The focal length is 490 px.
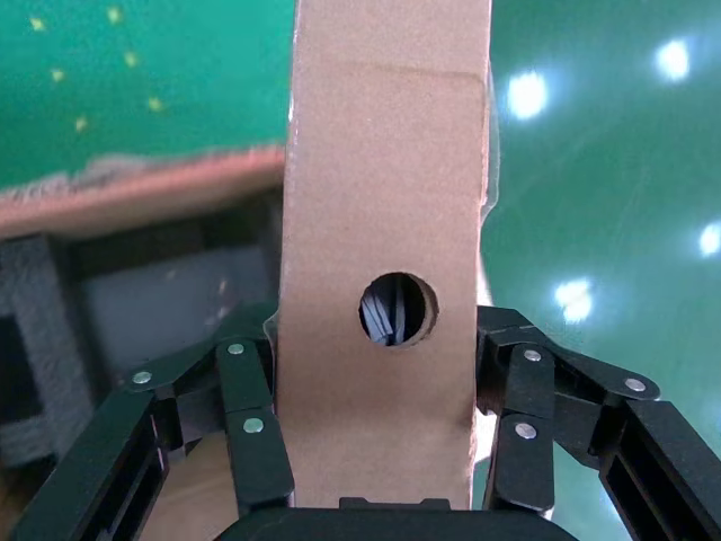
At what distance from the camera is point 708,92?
776mm

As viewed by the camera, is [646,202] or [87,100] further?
[646,202]

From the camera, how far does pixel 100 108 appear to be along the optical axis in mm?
505

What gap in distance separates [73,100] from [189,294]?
236 mm

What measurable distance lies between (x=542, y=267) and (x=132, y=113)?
1.815 ft

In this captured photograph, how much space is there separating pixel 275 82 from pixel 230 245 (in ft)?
0.64

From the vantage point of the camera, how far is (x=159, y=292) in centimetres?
54.8

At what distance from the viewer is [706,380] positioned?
79.4 centimetres

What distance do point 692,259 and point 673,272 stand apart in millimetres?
42

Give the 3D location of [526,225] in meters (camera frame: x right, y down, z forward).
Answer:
(0.227, -0.061, 0.684)

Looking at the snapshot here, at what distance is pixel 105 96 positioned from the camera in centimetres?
50.6

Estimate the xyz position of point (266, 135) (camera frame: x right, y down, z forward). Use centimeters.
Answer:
(-10.9, -15.6, 56.7)

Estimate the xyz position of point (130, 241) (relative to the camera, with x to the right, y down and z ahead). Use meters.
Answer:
(-0.257, -0.032, 0.537)

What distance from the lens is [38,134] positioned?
0.48 m

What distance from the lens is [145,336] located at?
53.9cm

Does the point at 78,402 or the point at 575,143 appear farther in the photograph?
the point at 575,143

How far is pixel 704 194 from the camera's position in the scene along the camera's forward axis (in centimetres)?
78.1

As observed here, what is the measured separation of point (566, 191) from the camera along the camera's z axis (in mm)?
702

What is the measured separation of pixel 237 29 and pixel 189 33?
53 mm

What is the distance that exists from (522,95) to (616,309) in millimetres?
340
